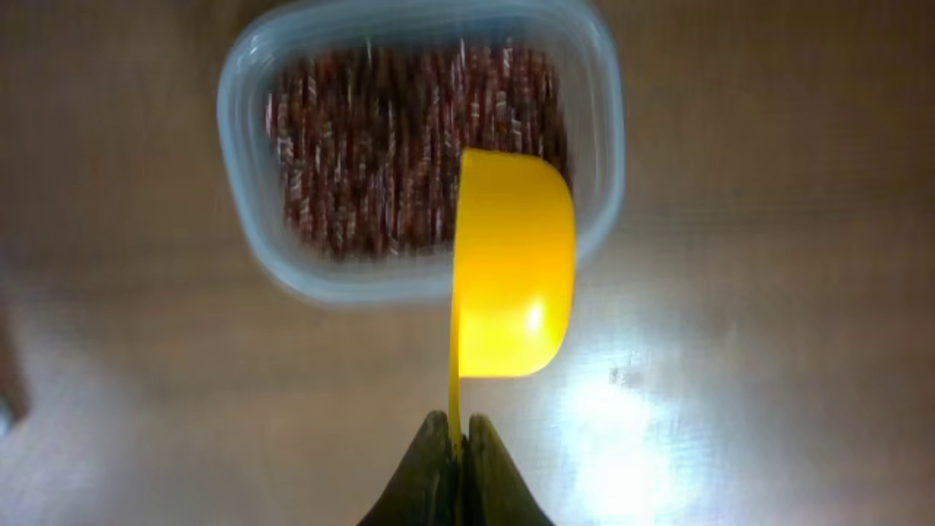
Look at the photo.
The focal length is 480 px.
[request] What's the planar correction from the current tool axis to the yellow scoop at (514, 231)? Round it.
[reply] Right by 1 centimeter, up by 4 centimeters.
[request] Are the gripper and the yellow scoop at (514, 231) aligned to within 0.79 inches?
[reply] No.
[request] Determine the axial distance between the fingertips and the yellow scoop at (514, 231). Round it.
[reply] Roughly 2 centimeters.
